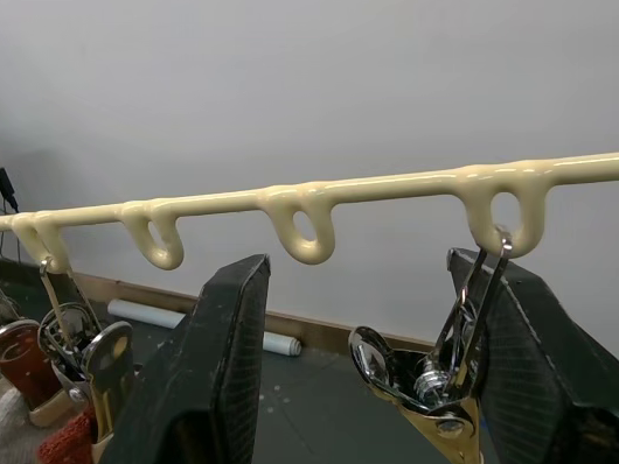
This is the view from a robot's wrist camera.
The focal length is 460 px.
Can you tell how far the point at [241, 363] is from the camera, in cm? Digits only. 7.3
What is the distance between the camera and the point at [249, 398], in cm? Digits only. 7.8
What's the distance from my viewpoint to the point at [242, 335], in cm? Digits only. 7.5
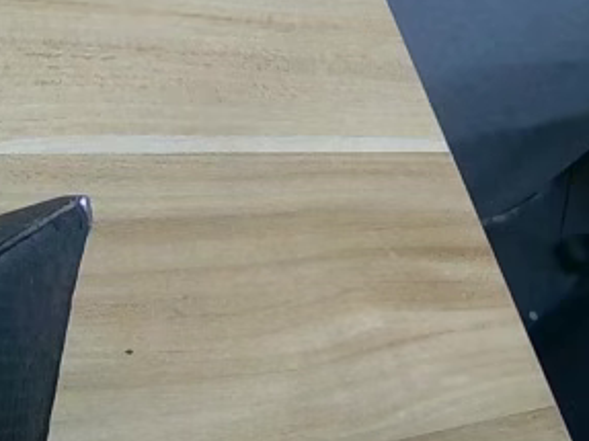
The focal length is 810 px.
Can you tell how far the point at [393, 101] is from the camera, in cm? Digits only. 23.9
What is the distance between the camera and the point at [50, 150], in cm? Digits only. 18.6
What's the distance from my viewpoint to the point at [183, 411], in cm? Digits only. 16.1
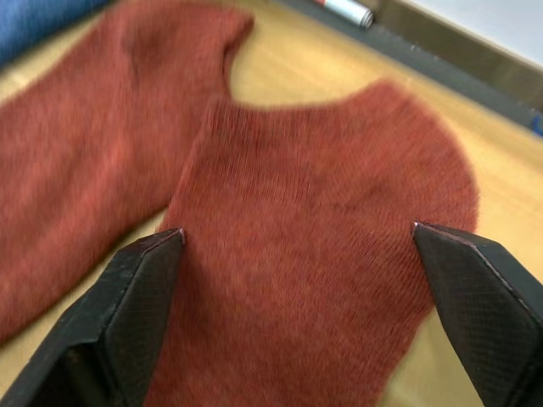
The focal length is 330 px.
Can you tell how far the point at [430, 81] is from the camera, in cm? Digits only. 14.7
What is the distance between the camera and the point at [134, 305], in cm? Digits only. 6.6
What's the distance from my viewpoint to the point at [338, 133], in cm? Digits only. 11.9
